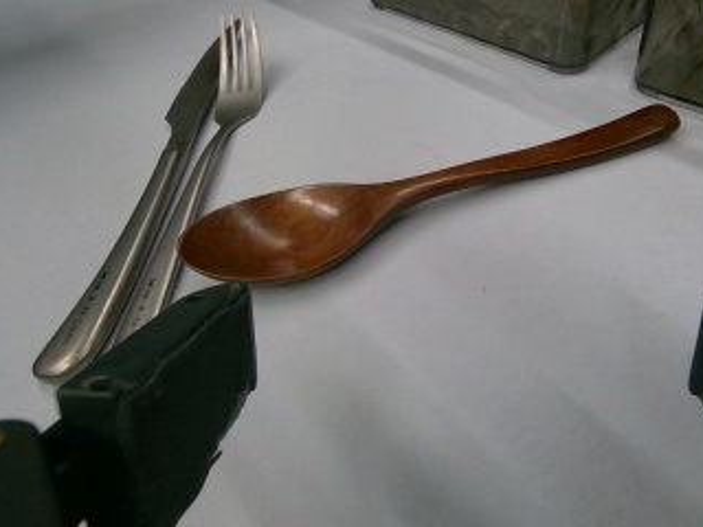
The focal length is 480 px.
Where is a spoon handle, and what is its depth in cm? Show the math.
Pixel: (644, 126)
Edges: (395, 200), (678, 118)
Size in pixels = √((678 − 395)² + (200 − 118)²) = 295 px
Real size ≈ 10.7 cm
Distance = focal length × real size ÷ size in pixels = 480 × 10.7 ÷ 295 = 17.4 cm
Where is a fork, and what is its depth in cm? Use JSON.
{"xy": [240, 91], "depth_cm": 23.8}
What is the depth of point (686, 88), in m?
0.18
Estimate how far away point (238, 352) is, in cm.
7.8
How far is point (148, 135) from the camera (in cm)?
23.2
